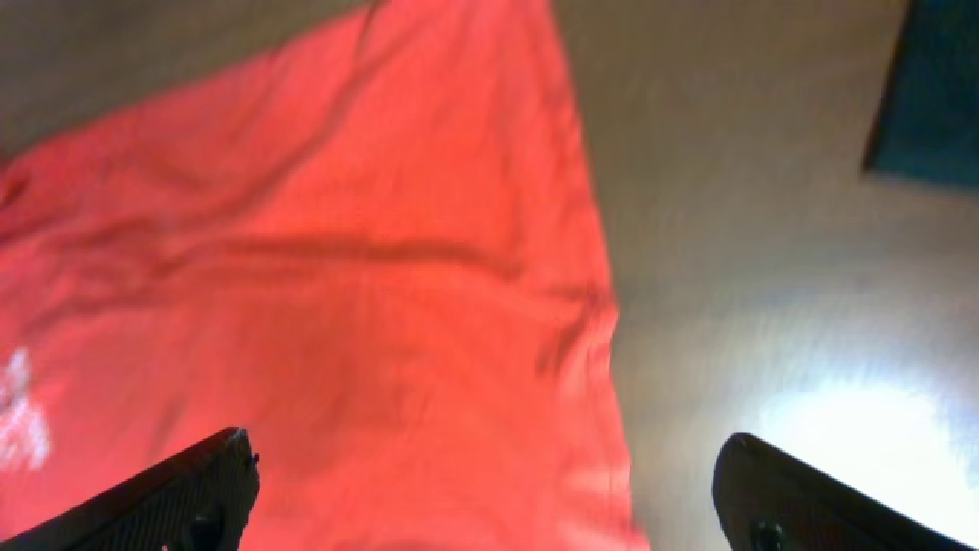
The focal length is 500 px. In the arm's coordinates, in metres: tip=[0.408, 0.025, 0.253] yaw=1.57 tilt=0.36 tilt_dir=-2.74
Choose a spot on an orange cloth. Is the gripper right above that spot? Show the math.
Orange cloth: at (303, 267)
Going straight down, the gripper lands at: (541, 286)
Offset right in the image ≈ -0.181 m
Offset up in the image ≈ 0.011 m
Image right, in the arm's axes = (cos(yaw), sin(yaw)) = (cos(1.57), sin(1.57)) = (0.001, 1.000)
Image up, in the arm's axes = (-sin(yaw), cos(yaw)) = (-1.000, 0.001)
Move = offset right × image right + offset up × image up = -0.181 × (0.001, 1.000) + 0.011 × (-1.000, 0.001) = (-0.011, -0.181) m
Target = tip + move = (0.408, 0.025) + (-0.011, -0.181) = (0.397, -0.156) m
Distance to move = √((-0.011)² + (-0.181)²) = 0.181 m
Lined up (within 0.02 m)? 0.181 ≥ 0.02, so no
